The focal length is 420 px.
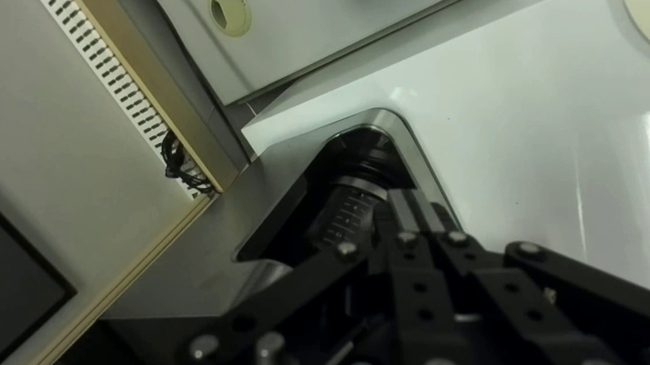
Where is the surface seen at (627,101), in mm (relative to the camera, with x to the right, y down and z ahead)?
(259, -69, 355)

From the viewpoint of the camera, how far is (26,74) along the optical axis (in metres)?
0.540

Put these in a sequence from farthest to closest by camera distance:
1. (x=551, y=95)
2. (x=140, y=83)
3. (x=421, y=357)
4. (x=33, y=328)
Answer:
(x=140, y=83) > (x=33, y=328) > (x=551, y=95) > (x=421, y=357)

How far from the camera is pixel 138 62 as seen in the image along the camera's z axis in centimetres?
61.6

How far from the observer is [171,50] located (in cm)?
70.6

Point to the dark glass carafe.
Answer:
(347, 215)

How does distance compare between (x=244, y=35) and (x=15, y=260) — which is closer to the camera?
(x=15, y=260)

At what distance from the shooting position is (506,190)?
1.487 feet

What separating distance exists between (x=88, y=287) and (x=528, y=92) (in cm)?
53.9

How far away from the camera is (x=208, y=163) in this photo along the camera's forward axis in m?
0.607

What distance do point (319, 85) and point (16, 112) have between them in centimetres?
37.0

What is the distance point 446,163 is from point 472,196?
50 mm

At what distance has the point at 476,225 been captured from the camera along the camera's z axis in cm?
49.4

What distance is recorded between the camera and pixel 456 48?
39.6 centimetres

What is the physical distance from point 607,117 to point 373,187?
0.216 metres

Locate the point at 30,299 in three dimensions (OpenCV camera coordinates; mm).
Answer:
(-321, 127, 466)

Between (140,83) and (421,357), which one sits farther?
(140,83)

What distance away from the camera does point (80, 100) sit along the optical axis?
0.577 meters
